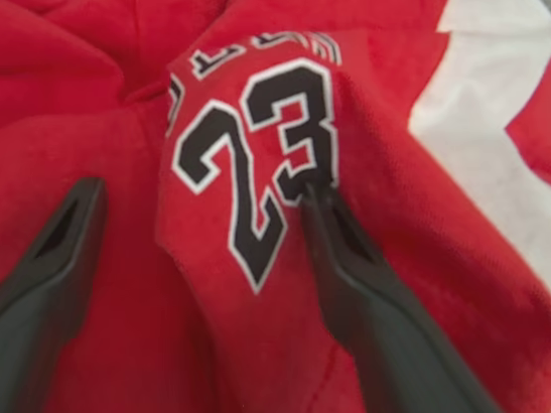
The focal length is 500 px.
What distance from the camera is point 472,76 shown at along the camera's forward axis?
14.4 cm

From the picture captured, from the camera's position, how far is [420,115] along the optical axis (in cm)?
13.3

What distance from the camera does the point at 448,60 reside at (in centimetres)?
14.2

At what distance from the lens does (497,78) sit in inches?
5.86

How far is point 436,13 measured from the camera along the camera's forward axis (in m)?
0.143
